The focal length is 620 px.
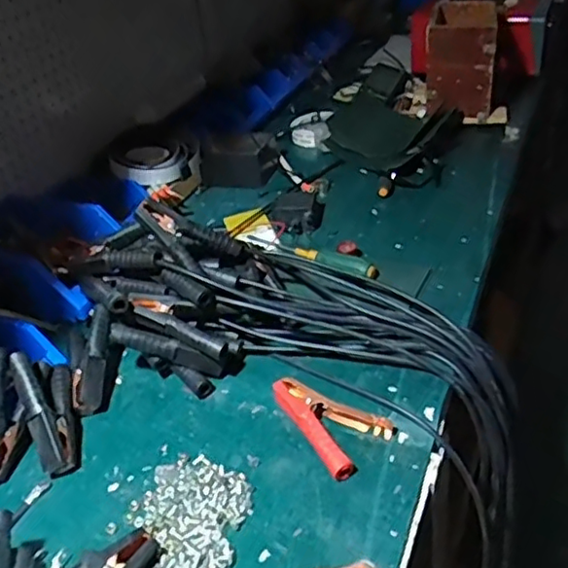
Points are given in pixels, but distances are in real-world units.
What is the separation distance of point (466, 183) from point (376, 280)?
36.8cm

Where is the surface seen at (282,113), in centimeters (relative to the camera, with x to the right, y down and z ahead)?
(-0.3, -37.9, 137.8)

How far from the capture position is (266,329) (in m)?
0.778

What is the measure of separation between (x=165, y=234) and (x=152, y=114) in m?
0.596

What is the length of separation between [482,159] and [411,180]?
17.4 cm

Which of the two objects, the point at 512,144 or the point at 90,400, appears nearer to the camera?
the point at 90,400

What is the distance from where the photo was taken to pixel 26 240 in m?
0.954

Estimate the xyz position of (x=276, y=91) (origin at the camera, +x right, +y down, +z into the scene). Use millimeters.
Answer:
(-16, -433, 1399)

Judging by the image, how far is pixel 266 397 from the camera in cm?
73.5

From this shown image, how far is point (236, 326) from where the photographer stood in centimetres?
78.0

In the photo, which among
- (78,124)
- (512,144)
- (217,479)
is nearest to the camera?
(217,479)

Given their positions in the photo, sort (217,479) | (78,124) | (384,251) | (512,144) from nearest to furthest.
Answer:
1. (217,479)
2. (384,251)
3. (78,124)
4. (512,144)

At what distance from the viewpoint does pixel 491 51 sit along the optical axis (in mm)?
1144

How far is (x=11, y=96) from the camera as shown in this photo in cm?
97.2

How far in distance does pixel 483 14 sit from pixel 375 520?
3.437ft

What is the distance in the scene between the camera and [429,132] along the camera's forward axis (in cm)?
123.5

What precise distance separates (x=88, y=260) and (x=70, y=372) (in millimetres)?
141

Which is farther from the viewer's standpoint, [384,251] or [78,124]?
[78,124]

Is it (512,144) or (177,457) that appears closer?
(177,457)

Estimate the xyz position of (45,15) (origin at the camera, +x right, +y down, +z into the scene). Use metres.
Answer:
(-0.382, -0.431, 0.992)

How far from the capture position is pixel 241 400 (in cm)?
73.9

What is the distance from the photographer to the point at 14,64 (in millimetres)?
957

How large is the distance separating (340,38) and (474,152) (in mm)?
637
